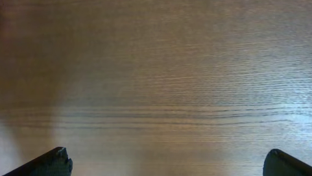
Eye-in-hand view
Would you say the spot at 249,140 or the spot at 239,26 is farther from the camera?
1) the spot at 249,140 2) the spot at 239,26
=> 1
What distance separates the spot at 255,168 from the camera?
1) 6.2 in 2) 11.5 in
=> 2
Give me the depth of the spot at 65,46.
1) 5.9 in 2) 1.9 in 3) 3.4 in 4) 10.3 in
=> 4
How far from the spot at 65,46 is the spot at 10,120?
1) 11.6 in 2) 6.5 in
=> 2
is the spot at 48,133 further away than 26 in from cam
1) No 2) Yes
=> 1
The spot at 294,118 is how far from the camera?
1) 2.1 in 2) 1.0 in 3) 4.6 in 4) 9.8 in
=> 4
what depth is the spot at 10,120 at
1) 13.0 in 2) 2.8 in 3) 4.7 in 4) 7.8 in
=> 1
